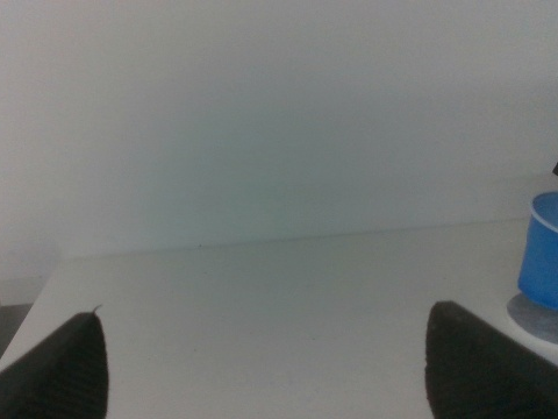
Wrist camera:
For this photo, is the spot at pixel [210, 306] or the spot at pixel [127, 270] closer to the camera? spot at pixel [210, 306]
Relative to the camera, is the spot at pixel [539, 125] farther off than the spot at pixel [403, 369]? Write 1 for yes and 0 for no. 1
Is the spot at pixel [76, 352] less than 0.047 metres away from where the picture was taken? Write 1 for yes and 0 for no. 0
